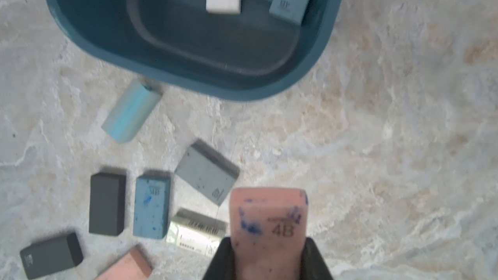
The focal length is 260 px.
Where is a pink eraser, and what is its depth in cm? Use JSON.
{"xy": [267, 212], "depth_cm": 8.2}
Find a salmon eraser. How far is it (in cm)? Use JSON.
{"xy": [129, 272], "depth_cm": 21.2}
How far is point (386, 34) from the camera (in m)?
0.197
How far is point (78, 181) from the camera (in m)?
0.221
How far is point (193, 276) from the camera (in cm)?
21.8
